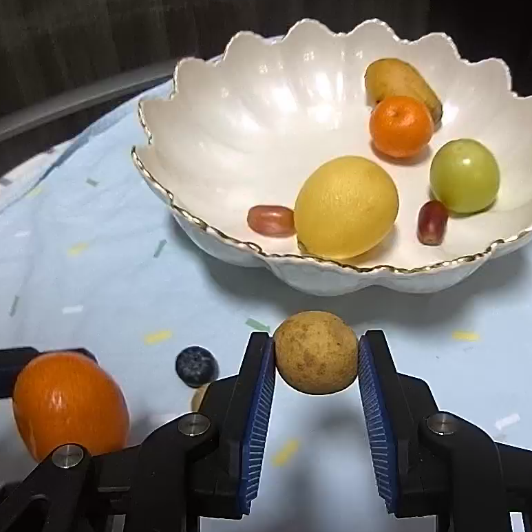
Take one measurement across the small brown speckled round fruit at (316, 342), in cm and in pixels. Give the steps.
True size: about 2.5 cm
Edges: (316, 310), (316, 395)
Size in the image = 395 - 310 = 85 px
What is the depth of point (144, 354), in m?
0.210
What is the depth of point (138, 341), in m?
0.215
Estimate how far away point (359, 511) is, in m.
0.156
